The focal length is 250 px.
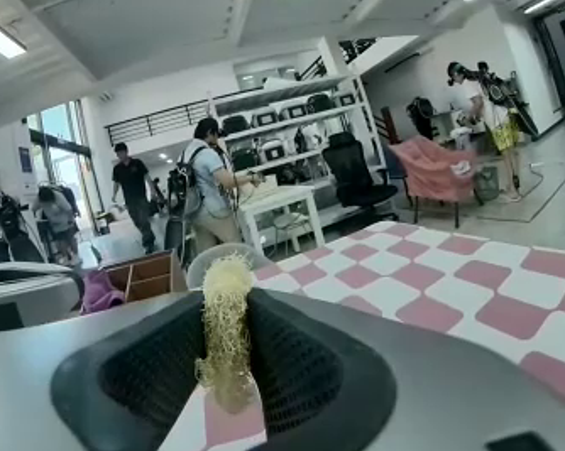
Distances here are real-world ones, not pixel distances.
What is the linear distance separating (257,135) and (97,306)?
9.165ft

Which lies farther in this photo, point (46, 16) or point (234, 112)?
point (234, 112)

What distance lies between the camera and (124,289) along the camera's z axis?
0.51 meters

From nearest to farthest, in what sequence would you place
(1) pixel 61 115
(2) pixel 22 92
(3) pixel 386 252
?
(3) pixel 386 252 → (2) pixel 22 92 → (1) pixel 61 115

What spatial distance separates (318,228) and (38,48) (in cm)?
337.2

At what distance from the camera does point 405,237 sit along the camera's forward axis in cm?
60.9

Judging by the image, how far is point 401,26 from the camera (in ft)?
11.63

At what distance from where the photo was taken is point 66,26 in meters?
1.40

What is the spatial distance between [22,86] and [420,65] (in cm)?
699.3

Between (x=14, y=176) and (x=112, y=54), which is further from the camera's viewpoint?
(x=14, y=176)

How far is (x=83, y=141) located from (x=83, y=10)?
329.1 cm

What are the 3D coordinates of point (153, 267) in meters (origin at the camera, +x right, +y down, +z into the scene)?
(-0.283, 0.105, 0.534)

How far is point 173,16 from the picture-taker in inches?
77.91

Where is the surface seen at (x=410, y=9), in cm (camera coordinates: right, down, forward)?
(235.1, -339.8, 321.5)

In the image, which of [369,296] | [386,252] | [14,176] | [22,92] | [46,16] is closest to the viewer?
[369,296]

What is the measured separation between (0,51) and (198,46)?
2.38 m

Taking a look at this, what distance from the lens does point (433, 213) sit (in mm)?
2778

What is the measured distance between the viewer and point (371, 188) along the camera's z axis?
2859 mm

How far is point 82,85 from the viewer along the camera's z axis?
228.7 centimetres

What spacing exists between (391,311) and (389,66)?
242.35 inches

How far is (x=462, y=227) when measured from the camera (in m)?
2.28

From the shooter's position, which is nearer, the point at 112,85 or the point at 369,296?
the point at 369,296

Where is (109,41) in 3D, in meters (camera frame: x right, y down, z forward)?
(-1.900, -2.011, 1.936)
